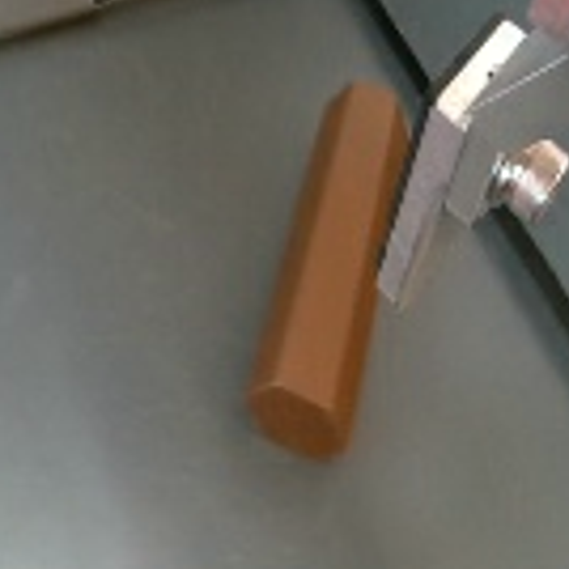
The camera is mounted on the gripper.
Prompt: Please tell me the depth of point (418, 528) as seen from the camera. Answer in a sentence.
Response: Seen from the camera, point (418, 528) lies at a depth of 8.3 inches.

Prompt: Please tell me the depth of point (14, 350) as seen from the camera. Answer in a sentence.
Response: Seen from the camera, point (14, 350) lies at a depth of 8.4 inches.

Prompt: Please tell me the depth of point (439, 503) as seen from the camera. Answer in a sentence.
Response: Seen from the camera, point (439, 503) lies at a depth of 8.5 inches.

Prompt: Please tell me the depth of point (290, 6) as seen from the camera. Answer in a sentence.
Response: Seen from the camera, point (290, 6) lies at a depth of 11.9 inches.

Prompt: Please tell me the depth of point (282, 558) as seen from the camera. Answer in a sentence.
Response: Seen from the camera, point (282, 558) lies at a depth of 7.9 inches.

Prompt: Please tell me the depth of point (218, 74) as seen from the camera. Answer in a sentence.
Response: Seen from the camera, point (218, 74) lies at a depth of 10.9 inches.

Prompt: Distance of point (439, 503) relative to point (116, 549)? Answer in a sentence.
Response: A string stretched from point (116, 549) to point (439, 503) would measure 3.9 inches.

